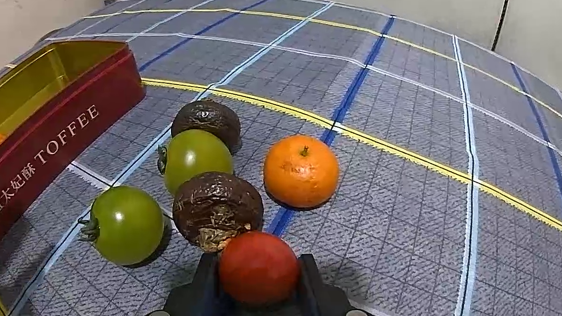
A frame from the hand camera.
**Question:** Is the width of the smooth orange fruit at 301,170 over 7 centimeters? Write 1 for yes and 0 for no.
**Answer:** 0

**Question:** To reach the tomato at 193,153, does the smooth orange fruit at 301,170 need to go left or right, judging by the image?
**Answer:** left

